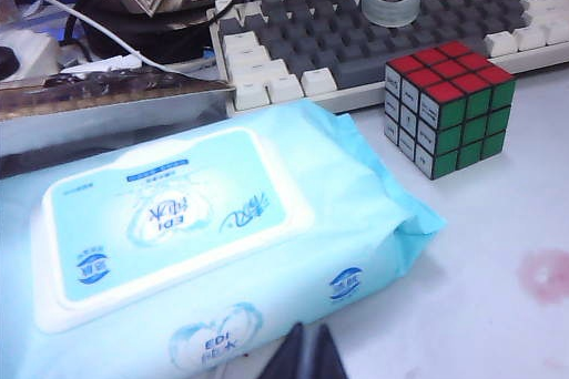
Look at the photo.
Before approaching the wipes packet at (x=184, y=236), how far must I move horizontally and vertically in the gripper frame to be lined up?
It's 6.3 centimeters to the left and 6.0 centimeters down.

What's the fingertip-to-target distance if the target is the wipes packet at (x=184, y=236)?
I estimate 12.8 centimeters.

